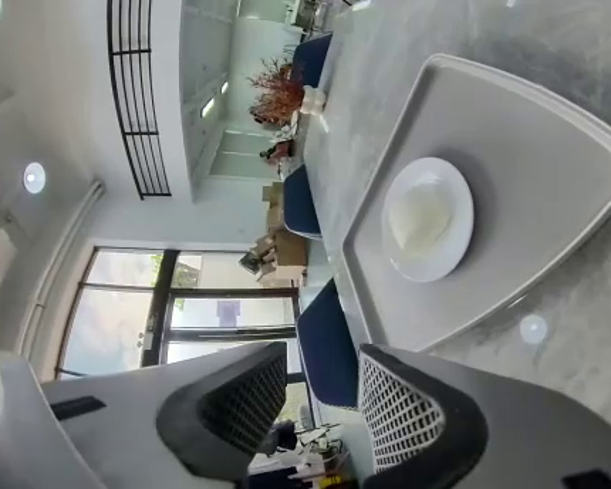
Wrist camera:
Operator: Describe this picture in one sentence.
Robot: A gripper is held near a gray tray with a small white plate and a pale item on it, on a shiny table in a bright room with blue chairs and large windows.
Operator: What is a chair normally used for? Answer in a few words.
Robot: Sitting on
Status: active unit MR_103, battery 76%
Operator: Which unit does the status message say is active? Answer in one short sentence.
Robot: The active unit is MR_103.
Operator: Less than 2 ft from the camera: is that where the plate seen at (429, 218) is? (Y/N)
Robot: Y
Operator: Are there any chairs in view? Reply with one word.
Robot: Yes
